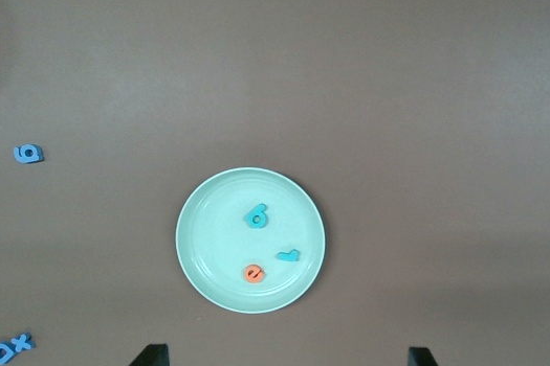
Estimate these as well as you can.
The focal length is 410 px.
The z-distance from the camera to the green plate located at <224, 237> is 56 cm.
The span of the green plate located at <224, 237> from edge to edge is 20 cm.
